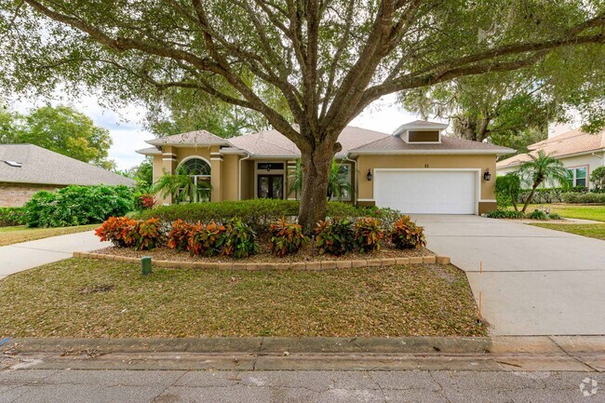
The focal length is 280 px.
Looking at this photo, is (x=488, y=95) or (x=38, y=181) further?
(x=38, y=181)

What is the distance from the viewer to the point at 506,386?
7.40ft

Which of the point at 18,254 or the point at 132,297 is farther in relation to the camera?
the point at 18,254

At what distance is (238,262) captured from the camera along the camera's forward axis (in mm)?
4898

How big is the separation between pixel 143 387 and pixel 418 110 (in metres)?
9.55

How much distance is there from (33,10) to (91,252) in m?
5.22

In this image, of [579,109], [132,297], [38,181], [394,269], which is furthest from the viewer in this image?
[38,181]

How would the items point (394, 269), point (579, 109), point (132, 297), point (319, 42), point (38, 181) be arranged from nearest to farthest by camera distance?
1. point (132, 297)
2. point (394, 269)
3. point (319, 42)
4. point (579, 109)
5. point (38, 181)

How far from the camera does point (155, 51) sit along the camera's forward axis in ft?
16.8

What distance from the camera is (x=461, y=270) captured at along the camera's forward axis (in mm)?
4672

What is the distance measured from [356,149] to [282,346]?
34.5 feet

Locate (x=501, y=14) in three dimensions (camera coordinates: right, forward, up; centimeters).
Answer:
(359, 503, 338)

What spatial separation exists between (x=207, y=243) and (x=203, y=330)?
228cm

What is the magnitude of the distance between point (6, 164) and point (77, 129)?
15287 mm

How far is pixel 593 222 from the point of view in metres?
9.95

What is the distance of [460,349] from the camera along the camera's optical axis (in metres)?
2.81

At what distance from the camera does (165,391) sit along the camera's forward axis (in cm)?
225

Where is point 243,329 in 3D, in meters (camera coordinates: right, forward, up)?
(-0.66, 3.10, -1.42)

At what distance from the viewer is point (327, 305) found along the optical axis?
3.55 m

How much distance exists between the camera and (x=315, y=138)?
5949 mm

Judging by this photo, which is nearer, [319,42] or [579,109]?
[319,42]

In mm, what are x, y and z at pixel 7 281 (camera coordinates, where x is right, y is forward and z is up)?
(-4891, 4621, -1329)

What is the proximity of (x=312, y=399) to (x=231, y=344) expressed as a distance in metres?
1.10
